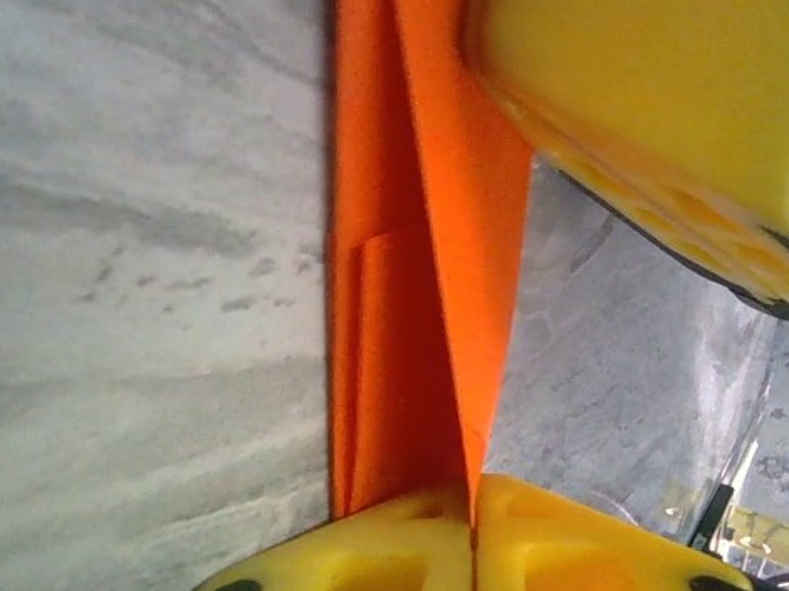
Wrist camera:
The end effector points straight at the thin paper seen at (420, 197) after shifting 0.6 cm to the left and 4.6 cm up.
